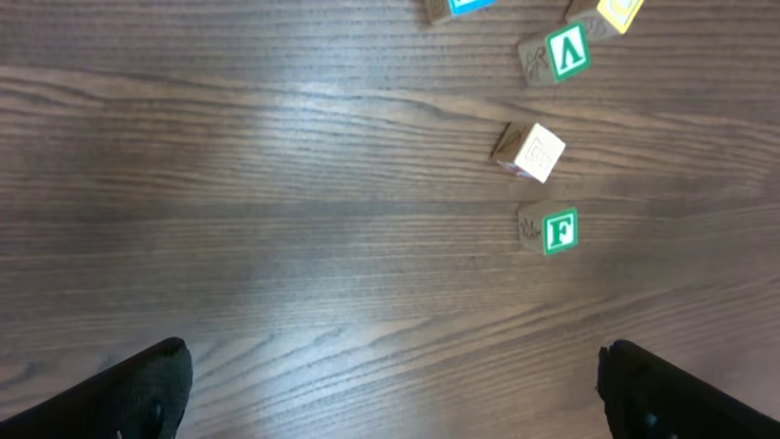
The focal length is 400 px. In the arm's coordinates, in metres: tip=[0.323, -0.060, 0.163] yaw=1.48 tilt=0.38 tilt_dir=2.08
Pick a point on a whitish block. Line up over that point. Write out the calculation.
Whitish block: at (613, 24)
Going straight down, the gripper lands at: (305, 211)
Error right in the image ~ 0.200 m
Error up in the image ~ 0.119 m
Image right, in the arm's axes = (cos(yaw), sin(yaw)) = (cos(1.48), sin(1.48)) = (0.091, 0.996)
Image up, in the arm's axes = (-sin(yaw), cos(yaw)) = (-0.996, 0.091)
Move = error right * image right + error up * image up = 0.200 * (0.091, 0.996) + 0.119 * (-0.996, 0.091) = (-0.100, 0.210) m
New position = tip + move = (0.323, -0.060) + (-0.100, 0.210) = (0.223, 0.150) m
Length of the move = sqrt((-0.100)**2 + 0.210**2) = 0.233 m
Already lined up (within 0.02 m)? 0.233 >= 0.02, so no
